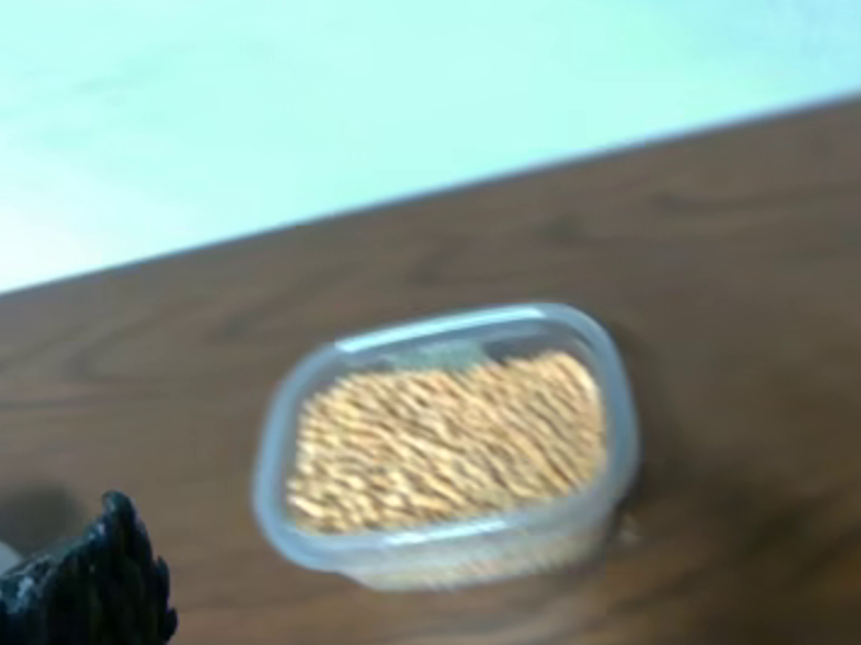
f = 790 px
Q1. what's the forward distance to the bowl at x=537, y=539 from the fingertips along the gripper's pointing direction
A1. Roughly 0.160 m.

